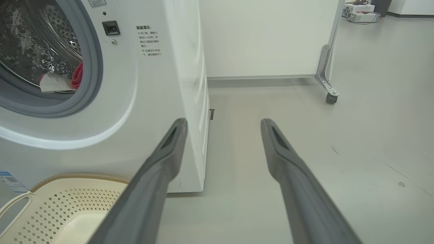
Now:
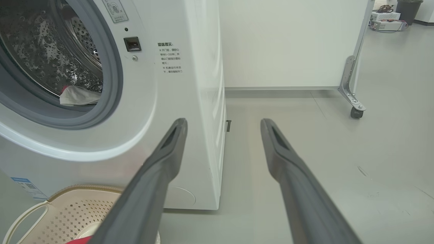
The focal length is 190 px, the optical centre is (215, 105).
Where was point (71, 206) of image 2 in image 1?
[55, 196]
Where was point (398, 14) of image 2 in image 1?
[373, 6]
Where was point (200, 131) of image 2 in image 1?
[181, 113]
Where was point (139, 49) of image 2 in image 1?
[118, 33]
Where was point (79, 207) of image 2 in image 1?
[64, 197]
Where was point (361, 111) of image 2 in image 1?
[336, 97]
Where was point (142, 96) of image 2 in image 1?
[123, 81]
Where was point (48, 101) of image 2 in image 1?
[26, 91]
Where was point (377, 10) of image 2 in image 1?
[353, 2]
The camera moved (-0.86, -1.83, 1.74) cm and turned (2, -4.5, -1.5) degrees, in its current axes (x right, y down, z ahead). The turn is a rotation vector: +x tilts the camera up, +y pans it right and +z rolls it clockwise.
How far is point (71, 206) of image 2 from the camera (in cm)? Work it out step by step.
Same point in image 1: (55, 196)
Lens distortion: too large to triangulate
Depth by eye ~ 43.3 cm
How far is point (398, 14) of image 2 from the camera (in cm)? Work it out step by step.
Same point in image 1: (373, 6)
Lens distortion: too large to triangulate
Depth by eye ~ 197.1 cm
